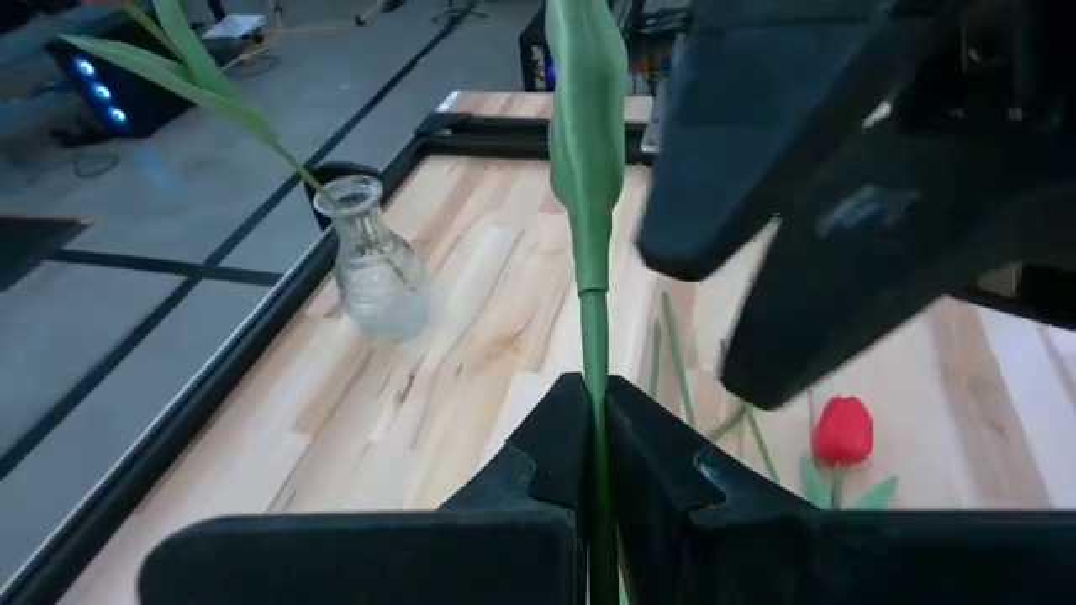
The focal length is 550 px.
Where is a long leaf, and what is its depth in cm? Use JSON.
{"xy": [207, 74], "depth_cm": 29.1}
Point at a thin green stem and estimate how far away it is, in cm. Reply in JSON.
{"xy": [592, 296], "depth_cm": 10.6}
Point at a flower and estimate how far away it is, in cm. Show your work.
Pixel: (843, 437)
Edge pixels: (842, 397), (842, 464)
Size in pixels = 464 - 397 = 67 px
True size ≈ 4.3 cm
Depth = focal length * true size / size in pixels = 550 * 4.3 / 67 = 35.3 cm
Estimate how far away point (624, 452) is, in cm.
8.0
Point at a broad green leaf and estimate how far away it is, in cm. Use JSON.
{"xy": [880, 494], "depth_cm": 32.3}
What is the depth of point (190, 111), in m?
3.10
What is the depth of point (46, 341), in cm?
179.3
